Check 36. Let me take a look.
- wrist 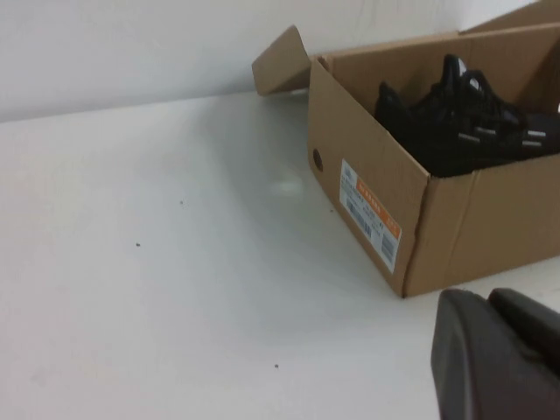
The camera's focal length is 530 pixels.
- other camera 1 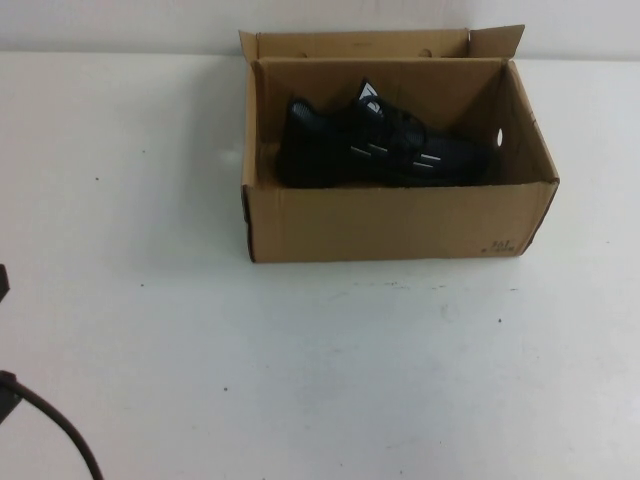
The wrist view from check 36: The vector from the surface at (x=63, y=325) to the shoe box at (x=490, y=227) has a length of 35.3 cm.
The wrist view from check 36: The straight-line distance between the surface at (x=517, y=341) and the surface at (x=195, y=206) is 47.9 cm.
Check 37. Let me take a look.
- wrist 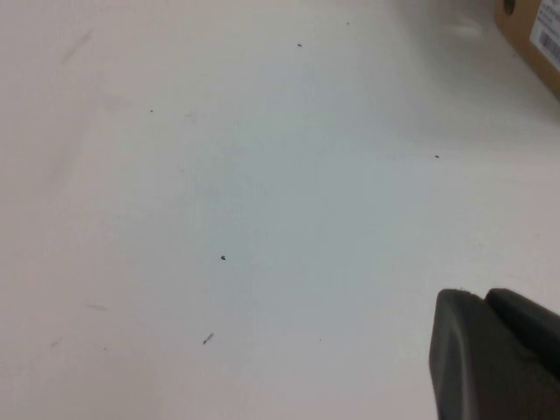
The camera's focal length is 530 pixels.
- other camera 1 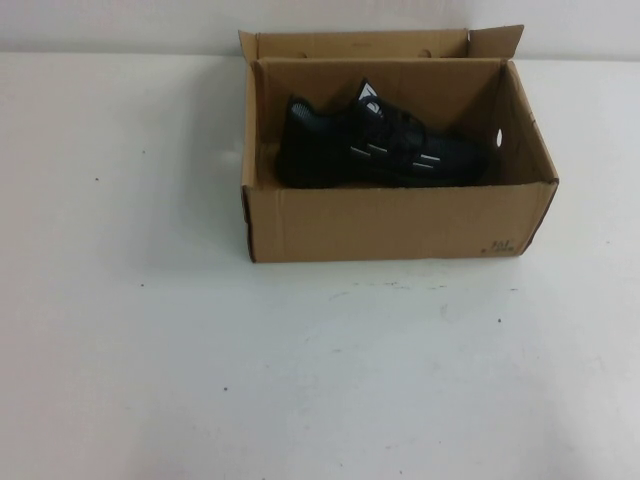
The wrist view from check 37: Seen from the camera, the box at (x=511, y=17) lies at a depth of 48.4 cm.
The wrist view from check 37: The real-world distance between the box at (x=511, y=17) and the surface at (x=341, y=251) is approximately 32.7 cm.
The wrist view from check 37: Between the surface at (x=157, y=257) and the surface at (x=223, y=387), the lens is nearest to the surface at (x=223, y=387).
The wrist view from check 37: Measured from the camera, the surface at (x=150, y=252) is 29.3 cm away.
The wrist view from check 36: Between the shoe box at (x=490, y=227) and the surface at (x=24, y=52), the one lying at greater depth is the surface at (x=24, y=52).
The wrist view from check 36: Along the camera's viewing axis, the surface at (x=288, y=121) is 68.1 cm out.
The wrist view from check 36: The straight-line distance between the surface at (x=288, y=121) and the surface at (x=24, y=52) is 32.0 cm.
